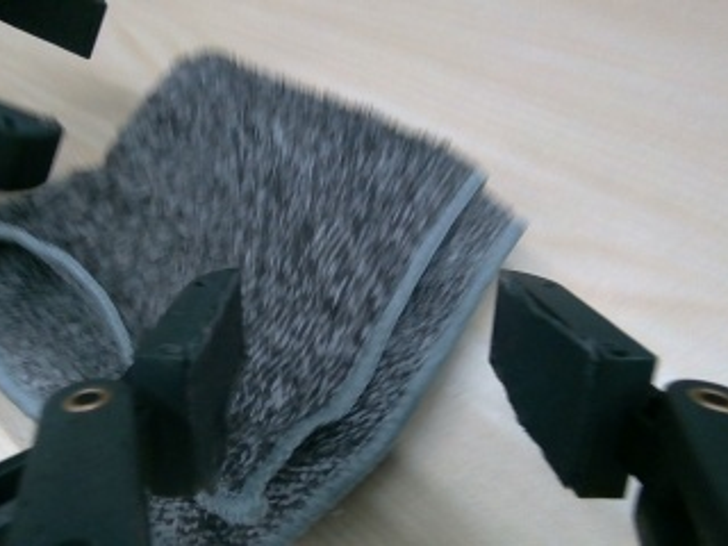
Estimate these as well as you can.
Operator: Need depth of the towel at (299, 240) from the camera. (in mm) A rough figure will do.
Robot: 157 mm.
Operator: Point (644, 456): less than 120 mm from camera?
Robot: Yes.
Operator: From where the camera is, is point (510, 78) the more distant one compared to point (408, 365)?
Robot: Yes.
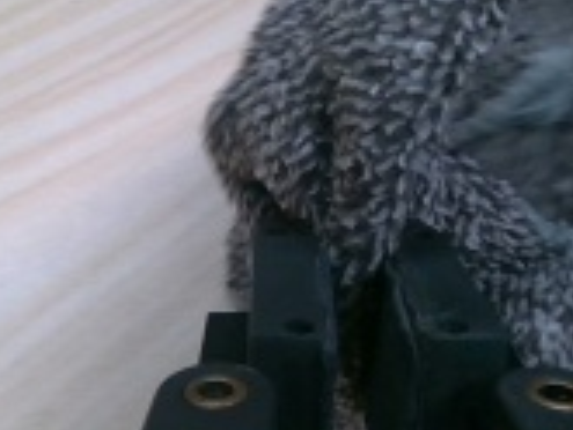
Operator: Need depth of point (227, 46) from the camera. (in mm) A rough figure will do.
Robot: 194 mm.
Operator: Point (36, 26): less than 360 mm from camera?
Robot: Yes.
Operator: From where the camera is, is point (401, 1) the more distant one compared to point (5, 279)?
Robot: No.
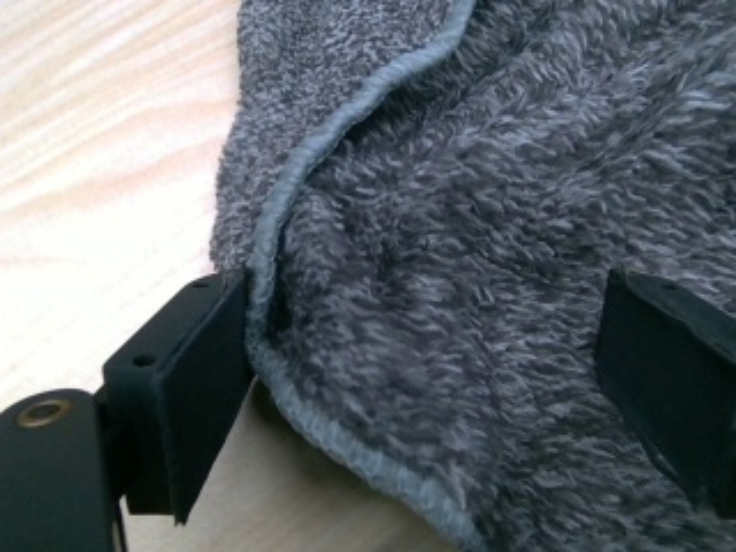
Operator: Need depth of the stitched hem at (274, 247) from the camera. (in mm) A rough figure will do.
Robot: 94 mm.
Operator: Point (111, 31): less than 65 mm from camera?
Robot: No.
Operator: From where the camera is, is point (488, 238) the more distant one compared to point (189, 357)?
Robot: Yes.
